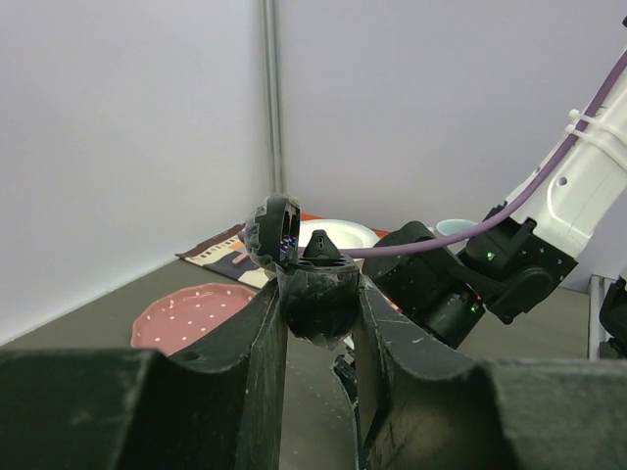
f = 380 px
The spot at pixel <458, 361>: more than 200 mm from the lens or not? no
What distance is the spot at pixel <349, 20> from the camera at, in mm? 775 mm
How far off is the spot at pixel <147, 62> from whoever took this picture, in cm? 65.9 cm
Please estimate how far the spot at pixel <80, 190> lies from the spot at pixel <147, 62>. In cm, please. 24.8 cm
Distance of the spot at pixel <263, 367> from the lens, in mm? 79 mm
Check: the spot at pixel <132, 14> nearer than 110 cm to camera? yes
